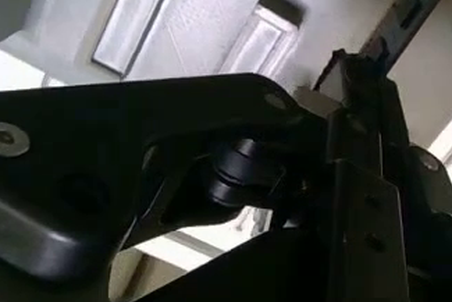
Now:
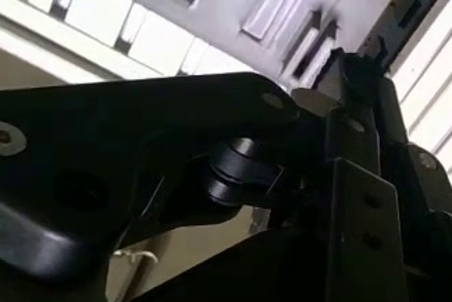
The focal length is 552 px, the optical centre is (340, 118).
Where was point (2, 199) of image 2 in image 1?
on the gripper
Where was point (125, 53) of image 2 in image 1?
hidden
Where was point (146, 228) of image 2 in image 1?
on the gripper
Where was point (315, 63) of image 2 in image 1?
hidden
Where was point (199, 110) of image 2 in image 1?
on the gripper
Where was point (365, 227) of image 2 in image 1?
on the gripper
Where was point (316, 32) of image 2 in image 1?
hidden
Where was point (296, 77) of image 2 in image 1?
hidden
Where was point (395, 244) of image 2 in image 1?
on the gripper
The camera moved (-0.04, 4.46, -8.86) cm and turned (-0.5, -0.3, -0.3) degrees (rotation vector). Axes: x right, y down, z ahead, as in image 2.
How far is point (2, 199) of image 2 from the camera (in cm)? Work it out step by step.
Match in image 1: it moves with the camera, so can't triangulate
Depth by eye ~ 6.4 cm
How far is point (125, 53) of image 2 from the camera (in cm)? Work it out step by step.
Match in image 1: hidden, so can't triangulate
Depth by eye ~ 32.8 cm
